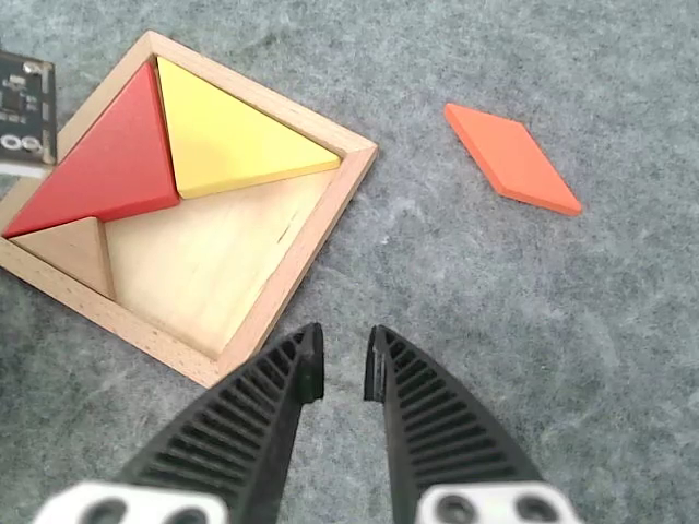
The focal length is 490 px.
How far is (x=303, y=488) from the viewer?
0.183 meters

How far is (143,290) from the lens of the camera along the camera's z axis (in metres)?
0.202

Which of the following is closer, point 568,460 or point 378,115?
point 568,460

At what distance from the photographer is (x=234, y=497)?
0.080 metres

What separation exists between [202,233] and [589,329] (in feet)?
0.543

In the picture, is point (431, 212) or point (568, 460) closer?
point (568, 460)

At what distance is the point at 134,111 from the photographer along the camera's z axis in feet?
0.716

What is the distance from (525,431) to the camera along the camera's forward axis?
0.191 metres

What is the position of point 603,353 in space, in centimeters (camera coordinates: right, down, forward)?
(10.5, 3.9, 20.1)

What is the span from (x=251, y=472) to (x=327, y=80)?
7.69 inches

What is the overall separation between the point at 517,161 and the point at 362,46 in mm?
94

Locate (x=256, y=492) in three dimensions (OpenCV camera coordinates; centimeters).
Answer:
(-1.4, 3.9, 8.1)

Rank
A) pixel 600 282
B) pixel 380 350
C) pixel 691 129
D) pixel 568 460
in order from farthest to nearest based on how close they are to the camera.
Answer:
pixel 691 129, pixel 600 282, pixel 568 460, pixel 380 350

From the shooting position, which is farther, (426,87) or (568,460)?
(426,87)

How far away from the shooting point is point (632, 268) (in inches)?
8.41

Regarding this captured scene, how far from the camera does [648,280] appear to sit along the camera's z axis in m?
0.212

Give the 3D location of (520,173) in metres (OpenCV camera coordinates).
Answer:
(0.077, -0.037, 0.219)

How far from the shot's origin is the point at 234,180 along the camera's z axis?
0.210 metres

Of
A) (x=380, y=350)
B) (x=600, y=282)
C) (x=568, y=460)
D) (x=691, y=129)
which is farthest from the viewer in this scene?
(x=691, y=129)

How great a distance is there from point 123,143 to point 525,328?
186 mm

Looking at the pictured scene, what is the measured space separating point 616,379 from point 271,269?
0.145 meters

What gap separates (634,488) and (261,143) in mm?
201

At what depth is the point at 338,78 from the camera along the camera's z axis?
238 millimetres
